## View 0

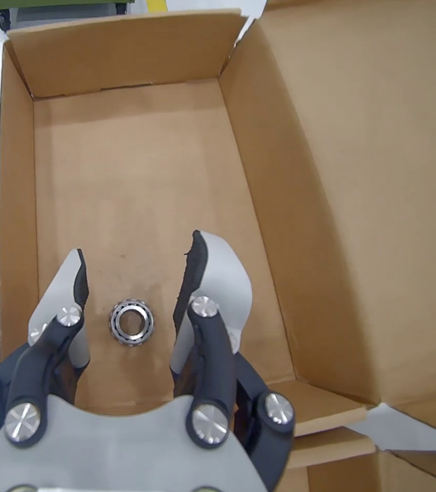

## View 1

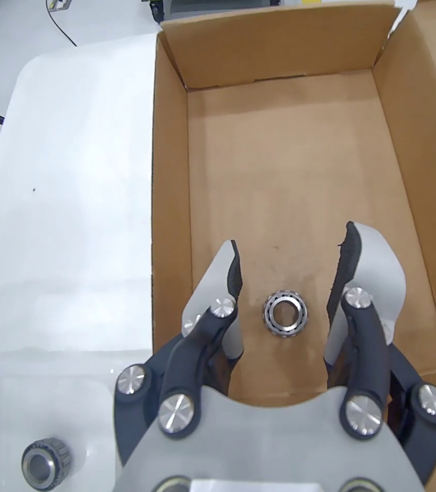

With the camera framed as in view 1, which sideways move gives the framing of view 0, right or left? right
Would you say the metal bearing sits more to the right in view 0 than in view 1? no
